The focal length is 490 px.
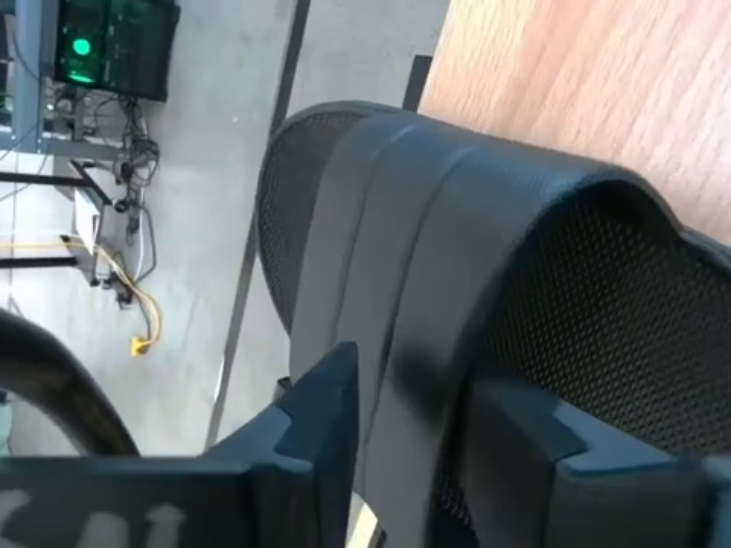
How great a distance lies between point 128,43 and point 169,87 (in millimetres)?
239

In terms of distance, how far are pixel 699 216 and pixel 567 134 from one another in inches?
3.22

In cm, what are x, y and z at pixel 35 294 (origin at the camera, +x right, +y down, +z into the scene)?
(-254.1, 15.8, 372.6)

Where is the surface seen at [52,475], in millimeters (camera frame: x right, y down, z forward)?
(-22, 14, 34)

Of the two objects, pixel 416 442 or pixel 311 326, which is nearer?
pixel 416 442

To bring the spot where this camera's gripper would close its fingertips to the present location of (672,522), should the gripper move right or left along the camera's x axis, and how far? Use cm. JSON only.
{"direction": "right", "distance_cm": 1.6}

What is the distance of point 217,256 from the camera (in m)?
2.110

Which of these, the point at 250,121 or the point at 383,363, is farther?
the point at 250,121

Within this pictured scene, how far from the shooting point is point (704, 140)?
241 mm

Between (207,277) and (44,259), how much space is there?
4.361 ft

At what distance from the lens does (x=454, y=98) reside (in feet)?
1.087

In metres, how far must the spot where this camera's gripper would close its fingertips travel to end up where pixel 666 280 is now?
0.078

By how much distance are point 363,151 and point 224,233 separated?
203.9cm

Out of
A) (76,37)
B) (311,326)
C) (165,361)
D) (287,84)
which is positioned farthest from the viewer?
(165,361)

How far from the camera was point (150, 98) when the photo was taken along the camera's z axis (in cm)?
230.3

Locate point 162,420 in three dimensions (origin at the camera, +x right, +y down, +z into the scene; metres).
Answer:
(-1.077, 0.777, 2.573)

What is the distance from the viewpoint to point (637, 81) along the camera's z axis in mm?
259

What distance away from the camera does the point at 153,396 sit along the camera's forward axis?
2.627 meters

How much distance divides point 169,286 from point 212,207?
559 mm

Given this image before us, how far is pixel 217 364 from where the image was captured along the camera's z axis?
2.162 meters

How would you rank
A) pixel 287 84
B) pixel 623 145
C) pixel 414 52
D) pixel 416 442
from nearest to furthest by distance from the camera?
1. pixel 416 442
2. pixel 623 145
3. pixel 414 52
4. pixel 287 84

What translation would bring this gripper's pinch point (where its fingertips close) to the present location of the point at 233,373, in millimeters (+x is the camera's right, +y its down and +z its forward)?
(-570, 403, 1972)

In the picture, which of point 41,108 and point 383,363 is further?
point 41,108

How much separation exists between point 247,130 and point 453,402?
1962mm

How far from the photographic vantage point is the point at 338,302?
0.392ft

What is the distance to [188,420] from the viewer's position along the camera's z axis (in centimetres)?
238.1

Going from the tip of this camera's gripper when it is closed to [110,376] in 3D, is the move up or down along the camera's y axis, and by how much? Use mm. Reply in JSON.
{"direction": "down", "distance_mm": 615}
